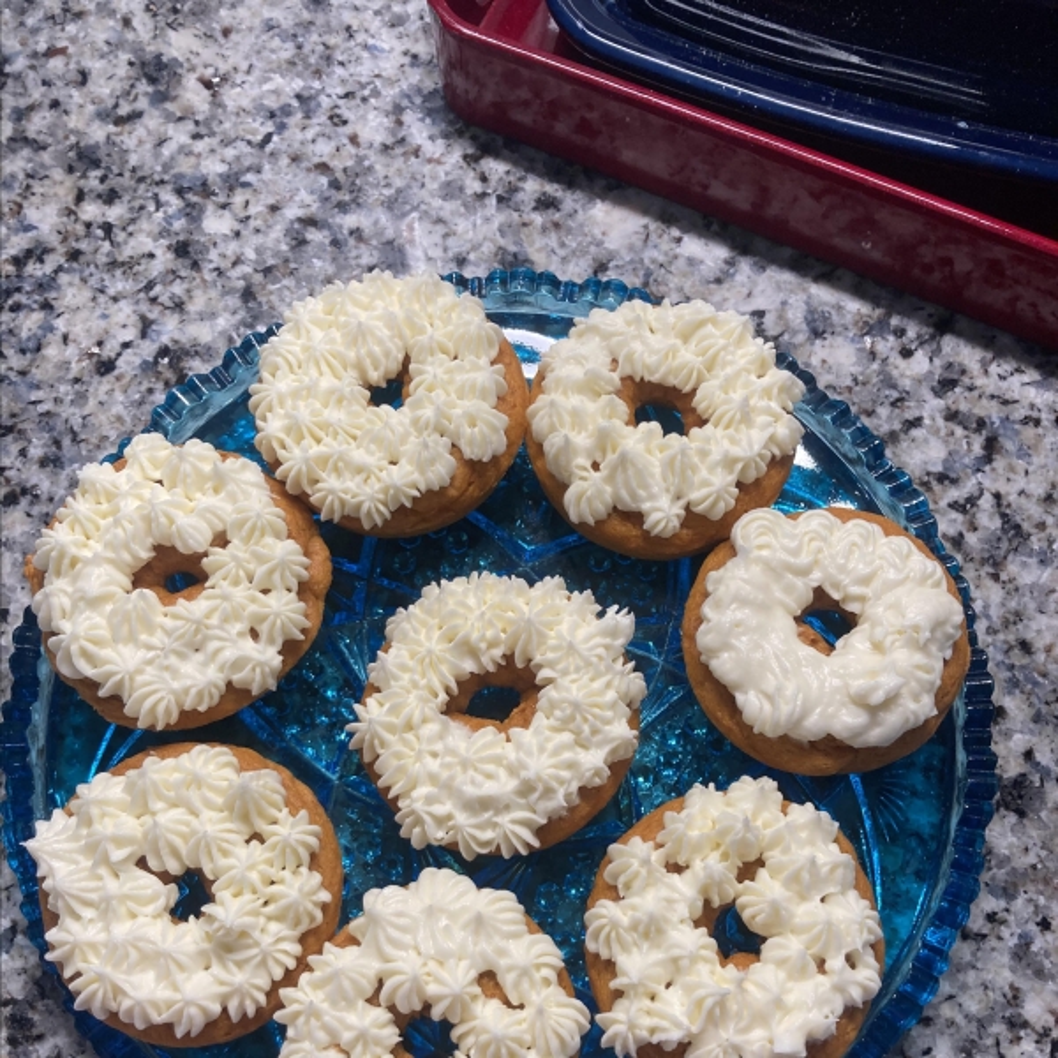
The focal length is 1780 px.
I'm wondering whether the piped frosting swirl at pixel [646, 450] is less wide than 7 in.

Yes.

The piped frosting swirl at pixel [646, 450] is how far from the camera in inches?

Estimated at 20.1 in.

1.1 in: is the donut hole at pixel [732, 926] wider than that?

No.

would the frosted donut at pixel [138, 893] be more than 7 in across

No.

How long is the donut hole at pixel [732, 926] at its longest point in inches?

Estimated 1.1 in.

Range to the donut hole at pixel [732, 926] in inches?

It's about 19.1 in away.

